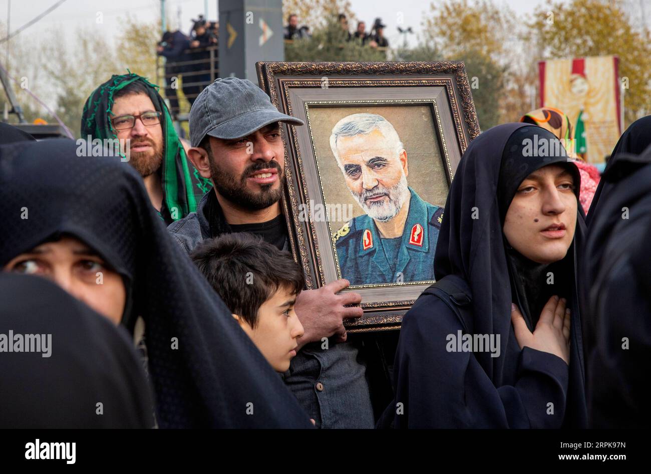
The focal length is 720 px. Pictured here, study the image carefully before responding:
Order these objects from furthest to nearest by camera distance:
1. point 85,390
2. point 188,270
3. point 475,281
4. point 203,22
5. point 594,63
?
point 594,63, point 203,22, point 475,281, point 188,270, point 85,390

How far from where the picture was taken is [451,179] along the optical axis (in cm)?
325

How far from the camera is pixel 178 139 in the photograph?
3.99 metres

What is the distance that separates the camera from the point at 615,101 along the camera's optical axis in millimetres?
16844

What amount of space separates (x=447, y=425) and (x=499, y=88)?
60.2 feet

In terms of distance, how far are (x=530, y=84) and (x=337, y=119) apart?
3067 centimetres

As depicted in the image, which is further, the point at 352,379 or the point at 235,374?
the point at 352,379

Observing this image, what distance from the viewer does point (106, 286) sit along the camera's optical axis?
1.32 metres

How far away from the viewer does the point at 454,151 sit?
3.30 metres

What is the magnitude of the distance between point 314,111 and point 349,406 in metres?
1.30

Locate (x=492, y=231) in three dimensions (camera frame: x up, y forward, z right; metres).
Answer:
(0.02, 2.36, 0.54)

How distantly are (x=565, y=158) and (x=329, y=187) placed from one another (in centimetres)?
109

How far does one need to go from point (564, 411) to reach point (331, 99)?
1.69 meters

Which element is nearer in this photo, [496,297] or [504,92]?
[496,297]

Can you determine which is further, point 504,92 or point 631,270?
point 504,92

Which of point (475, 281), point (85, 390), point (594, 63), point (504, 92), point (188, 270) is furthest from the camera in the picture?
point (504, 92)

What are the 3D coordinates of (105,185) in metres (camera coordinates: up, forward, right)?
(0.09, 1.31, -0.40)

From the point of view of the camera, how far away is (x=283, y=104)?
3.17m

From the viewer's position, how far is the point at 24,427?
124 cm

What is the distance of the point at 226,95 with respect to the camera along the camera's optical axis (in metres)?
3.06

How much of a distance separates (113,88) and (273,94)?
3.76 ft

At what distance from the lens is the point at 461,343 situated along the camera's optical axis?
2.23 m

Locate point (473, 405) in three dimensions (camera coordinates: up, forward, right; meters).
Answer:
(-0.50, 2.16, 0.44)
